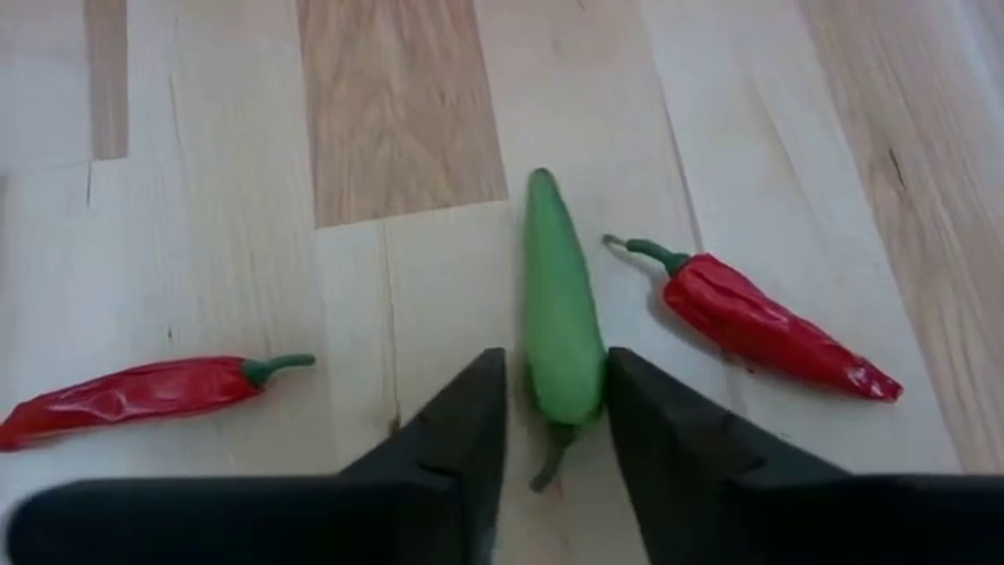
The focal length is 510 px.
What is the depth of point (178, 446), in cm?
10.8
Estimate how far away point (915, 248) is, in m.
0.12
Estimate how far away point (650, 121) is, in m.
0.13
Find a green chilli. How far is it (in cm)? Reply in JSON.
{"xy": [560, 298], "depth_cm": 10.4}
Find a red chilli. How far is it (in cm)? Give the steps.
Pixel: (149, 390)
Edge pixels: (149, 365), (159, 416)
Apparent size = √((159 − 149)² + (416 − 365)²) = 52 px
True size ≈ 1.1 cm
Distance from the camera = focal length × true size / apparent size = 510 × 1.1 / 52 = 10.8 cm
